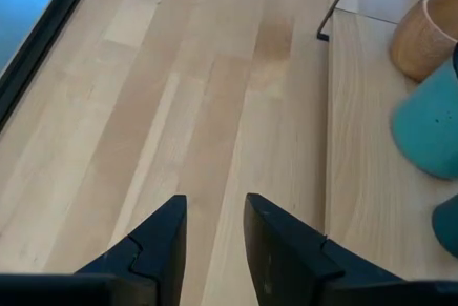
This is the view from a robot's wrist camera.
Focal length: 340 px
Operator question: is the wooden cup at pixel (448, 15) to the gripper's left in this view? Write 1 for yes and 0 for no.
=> 0
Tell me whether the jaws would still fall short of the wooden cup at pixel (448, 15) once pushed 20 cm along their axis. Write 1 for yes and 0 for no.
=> 1
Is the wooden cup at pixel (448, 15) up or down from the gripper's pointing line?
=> up
